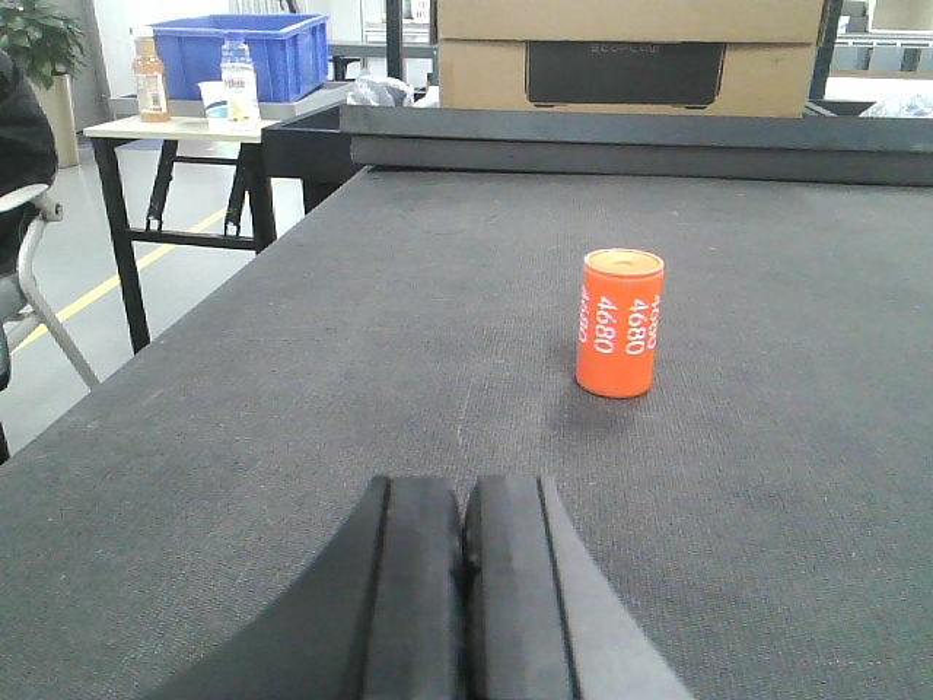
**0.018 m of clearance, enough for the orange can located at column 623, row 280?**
No

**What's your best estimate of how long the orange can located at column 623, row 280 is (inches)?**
3.5 in

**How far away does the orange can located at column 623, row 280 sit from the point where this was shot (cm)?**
39.7 cm

